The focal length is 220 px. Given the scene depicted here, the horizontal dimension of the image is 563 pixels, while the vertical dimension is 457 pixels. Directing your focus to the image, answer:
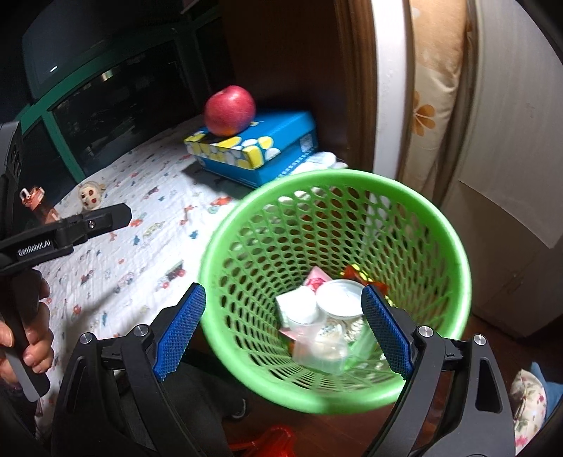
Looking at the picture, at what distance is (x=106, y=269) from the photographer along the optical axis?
0.311 m

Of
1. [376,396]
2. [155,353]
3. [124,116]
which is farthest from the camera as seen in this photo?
[124,116]

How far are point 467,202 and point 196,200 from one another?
644 millimetres

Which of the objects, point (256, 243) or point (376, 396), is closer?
point (376, 396)

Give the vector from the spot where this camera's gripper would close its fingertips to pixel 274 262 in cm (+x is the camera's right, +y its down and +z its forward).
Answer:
(-1.5, 1.8, 20.0)

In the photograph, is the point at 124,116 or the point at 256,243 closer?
the point at 256,243

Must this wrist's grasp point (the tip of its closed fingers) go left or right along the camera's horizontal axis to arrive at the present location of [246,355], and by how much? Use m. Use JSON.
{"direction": "left", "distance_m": 0.032}

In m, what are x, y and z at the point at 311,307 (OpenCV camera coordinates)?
(0.045, 0.130, 0.333)

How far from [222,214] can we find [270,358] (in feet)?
0.725

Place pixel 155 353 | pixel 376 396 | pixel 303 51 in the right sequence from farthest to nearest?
pixel 303 51
pixel 376 396
pixel 155 353

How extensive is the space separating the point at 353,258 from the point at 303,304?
4.69 inches

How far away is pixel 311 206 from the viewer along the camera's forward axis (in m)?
0.303

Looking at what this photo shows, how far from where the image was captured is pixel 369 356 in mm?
299

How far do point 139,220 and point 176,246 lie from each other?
0.544 ft

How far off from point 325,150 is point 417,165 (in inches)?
14.78

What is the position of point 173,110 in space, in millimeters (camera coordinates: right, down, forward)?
(-466, -495, 739)

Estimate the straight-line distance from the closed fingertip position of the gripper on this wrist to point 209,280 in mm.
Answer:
101

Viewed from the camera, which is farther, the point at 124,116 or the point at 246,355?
the point at 124,116

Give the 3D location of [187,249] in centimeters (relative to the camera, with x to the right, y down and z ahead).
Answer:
(-14.3, 3.4, 29.9)

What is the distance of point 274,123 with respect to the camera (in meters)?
0.326

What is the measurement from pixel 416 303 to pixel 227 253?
0.797 feet

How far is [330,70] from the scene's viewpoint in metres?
0.266

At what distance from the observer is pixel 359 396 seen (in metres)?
0.111

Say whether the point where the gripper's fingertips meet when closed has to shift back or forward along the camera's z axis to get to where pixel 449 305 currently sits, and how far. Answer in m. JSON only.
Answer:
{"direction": "forward", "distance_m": 0.019}

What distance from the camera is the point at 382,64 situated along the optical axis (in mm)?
320

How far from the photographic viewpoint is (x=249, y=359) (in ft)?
0.499

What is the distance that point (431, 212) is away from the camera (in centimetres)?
20.3
